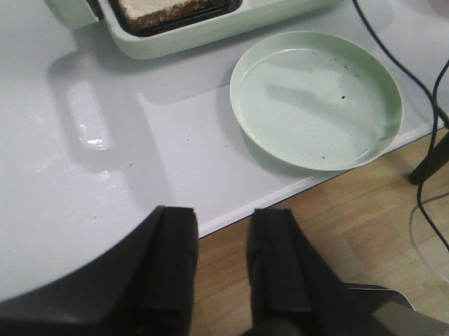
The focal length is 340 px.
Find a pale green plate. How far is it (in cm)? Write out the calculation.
Position in the image: (316, 101)
Endpoints: (231, 84), (401, 118)
Apparent size = sqrt((401 - 231)^2 + (118 - 84)^2) = 173 px
Actual size ≈ 18.1 cm
Depth = focal length * actual size / apparent size = 340 * 18.1 / 173 = 35.6 cm
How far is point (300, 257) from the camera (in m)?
0.088
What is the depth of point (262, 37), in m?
0.431
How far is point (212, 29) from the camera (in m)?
0.369
